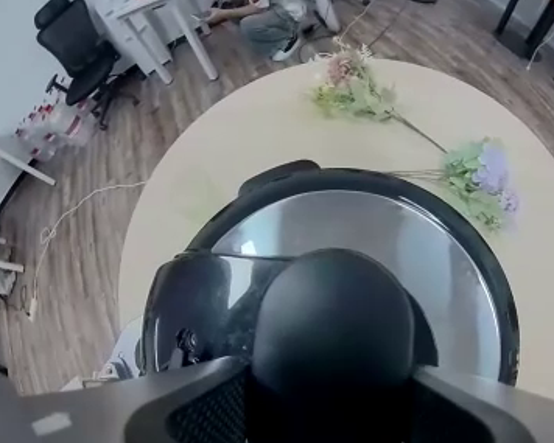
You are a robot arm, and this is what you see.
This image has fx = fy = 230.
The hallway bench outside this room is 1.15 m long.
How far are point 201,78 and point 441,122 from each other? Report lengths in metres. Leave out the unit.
2.068
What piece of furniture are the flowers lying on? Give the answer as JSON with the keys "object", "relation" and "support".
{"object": "flowers", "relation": "on", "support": "table"}
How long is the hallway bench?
1.15 m
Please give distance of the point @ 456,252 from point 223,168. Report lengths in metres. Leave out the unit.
0.449
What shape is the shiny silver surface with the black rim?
It is round.
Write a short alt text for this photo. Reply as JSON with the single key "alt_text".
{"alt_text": "Wrist-camera view of a pale table with two sprigs of flowers and a shiny black-rimmed object, with an office chair and a crouching person in the background."}
